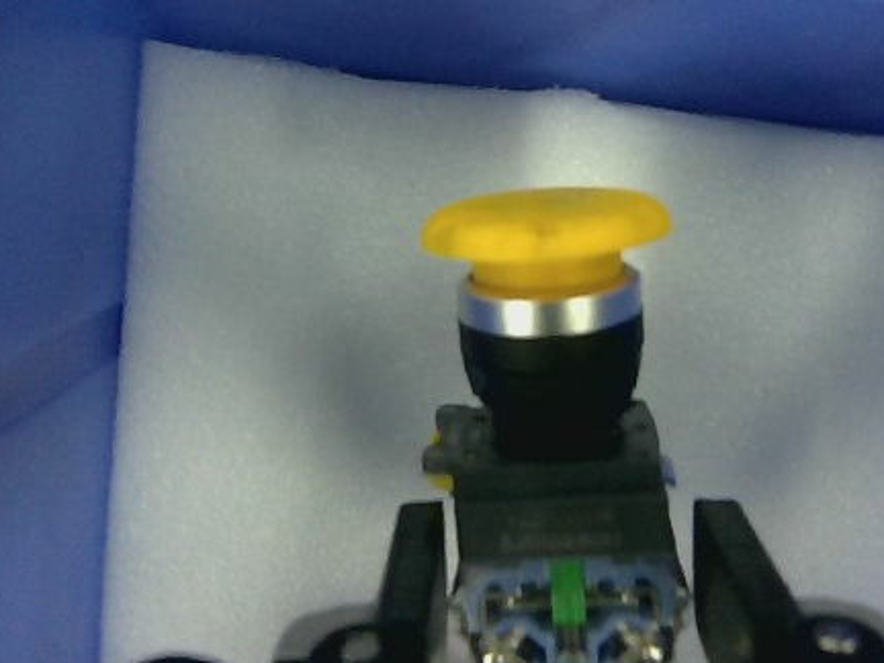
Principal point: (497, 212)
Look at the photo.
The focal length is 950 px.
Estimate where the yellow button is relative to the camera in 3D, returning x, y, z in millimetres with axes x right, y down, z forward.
(5, 4, 138)

